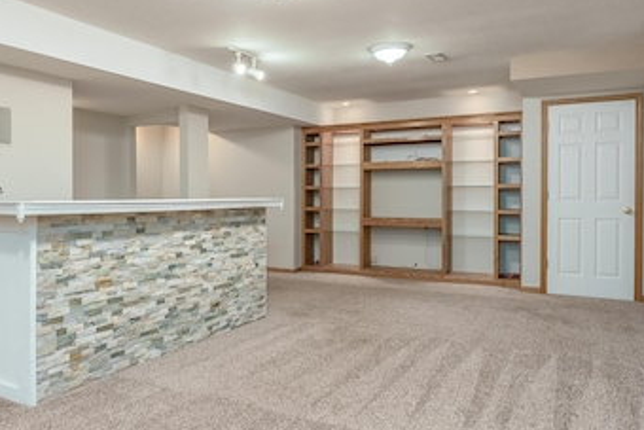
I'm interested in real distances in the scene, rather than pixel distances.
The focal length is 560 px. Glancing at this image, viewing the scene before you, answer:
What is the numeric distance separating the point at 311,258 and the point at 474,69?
3457 millimetres

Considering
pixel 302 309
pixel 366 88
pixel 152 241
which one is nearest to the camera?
pixel 152 241

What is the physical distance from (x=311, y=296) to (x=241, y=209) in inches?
73.2

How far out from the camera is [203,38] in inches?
173

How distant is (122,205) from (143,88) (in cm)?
208

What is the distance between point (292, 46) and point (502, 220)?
3.80m

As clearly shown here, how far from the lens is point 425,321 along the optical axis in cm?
497

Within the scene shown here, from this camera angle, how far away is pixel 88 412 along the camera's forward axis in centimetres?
264

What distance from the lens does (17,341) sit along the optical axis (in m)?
2.70

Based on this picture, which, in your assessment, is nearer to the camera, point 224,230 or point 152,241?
point 152,241

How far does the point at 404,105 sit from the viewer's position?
778 cm

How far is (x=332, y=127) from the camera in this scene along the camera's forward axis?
311 inches

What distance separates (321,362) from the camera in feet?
12.0

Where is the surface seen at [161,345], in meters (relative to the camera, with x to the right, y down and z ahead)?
(-1.06, 0.86, 3.59)

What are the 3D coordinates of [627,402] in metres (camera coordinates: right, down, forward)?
(1.50, 0.95, 3.26)

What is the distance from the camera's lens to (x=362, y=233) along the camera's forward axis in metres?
7.81

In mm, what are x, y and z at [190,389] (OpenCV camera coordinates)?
(-733, 959, 3043)

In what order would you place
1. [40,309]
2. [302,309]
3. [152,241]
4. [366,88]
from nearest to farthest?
[40,309], [152,241], [302,309], [366,88]

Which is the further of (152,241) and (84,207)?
(152,241)

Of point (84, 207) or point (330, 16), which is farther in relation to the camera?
point (330, 16)

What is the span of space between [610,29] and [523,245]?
2624 millimetres

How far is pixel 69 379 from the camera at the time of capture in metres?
2.88

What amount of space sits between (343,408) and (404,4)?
2.59 metres
